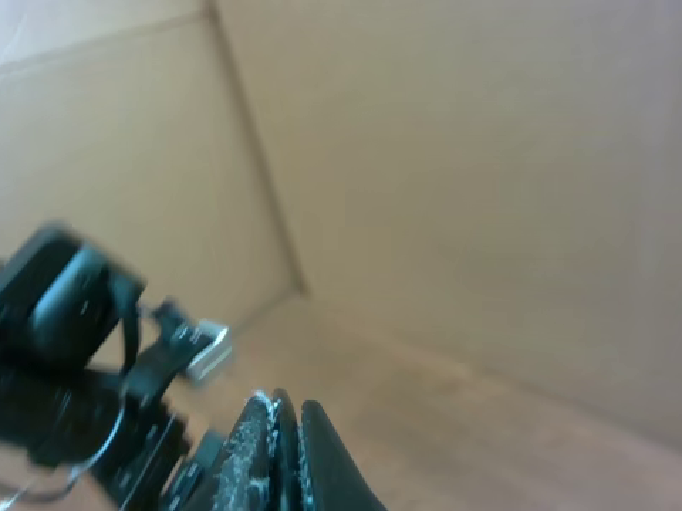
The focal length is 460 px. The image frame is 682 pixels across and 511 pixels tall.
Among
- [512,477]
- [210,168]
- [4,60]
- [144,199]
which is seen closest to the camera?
[512,477]

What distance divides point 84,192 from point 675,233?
0.857 m

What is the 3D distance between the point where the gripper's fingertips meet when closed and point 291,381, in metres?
0.848

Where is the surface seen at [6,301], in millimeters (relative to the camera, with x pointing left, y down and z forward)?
(179, 25, 228)

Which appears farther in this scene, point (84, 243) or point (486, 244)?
point (486, 244)

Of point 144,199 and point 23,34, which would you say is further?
point 144,199

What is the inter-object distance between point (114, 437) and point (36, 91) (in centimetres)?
68.4

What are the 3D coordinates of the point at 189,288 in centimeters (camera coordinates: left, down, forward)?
(32.9, 7.2, 97.3)

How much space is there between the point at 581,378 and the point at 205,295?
719 millimetres

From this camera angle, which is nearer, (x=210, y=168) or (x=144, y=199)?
(x=144, y=199)

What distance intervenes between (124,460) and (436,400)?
582mm

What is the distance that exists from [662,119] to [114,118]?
0.800 meters

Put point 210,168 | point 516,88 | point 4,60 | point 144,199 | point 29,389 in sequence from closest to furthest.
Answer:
1. point 29,389
2. point 516,88
3. point 4,60
4. point 144,199
5. point 210,168

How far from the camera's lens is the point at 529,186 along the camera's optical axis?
57.2 centimetres

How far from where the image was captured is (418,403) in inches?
30.77

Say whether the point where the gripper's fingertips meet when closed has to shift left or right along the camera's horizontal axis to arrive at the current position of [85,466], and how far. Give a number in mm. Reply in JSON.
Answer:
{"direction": "left", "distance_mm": 148}

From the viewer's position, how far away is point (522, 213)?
0.598m

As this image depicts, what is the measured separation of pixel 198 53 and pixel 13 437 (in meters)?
0.817

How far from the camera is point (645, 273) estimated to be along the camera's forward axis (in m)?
0.534

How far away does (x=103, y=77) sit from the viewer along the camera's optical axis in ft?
2.543

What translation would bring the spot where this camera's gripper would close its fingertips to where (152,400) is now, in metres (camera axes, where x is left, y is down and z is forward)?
(0.119, 0.065, 0.209)

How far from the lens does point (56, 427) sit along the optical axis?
0.836 ft

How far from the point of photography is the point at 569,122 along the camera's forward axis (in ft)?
1.647

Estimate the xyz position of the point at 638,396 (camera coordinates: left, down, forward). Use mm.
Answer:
(-374, 179, 619)

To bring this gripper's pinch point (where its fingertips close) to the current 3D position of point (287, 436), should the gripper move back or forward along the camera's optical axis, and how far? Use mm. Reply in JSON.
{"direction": "back", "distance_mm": 18}

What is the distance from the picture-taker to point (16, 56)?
0.684m

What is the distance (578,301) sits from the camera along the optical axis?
1.995 ft
